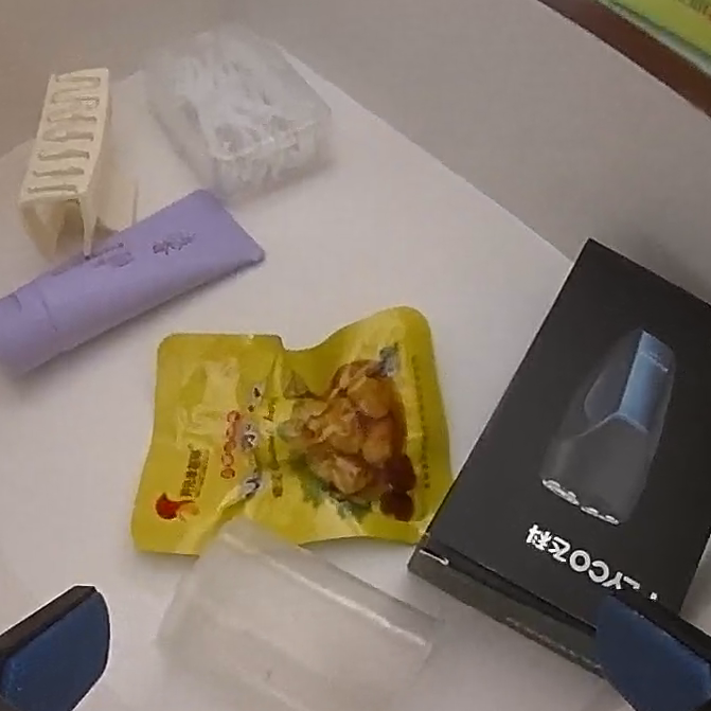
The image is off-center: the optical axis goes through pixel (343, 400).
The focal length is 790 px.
position of the yellow snack pouch wrt camera, x right, y down, z forward, units centimeters?
[-0.8, 1.1, 26.5]
What translation vector, in centimeters, points from the camera to the purple tube? Axes: x right, y down, z forward.
[-6.6, -6.4, 30.6]
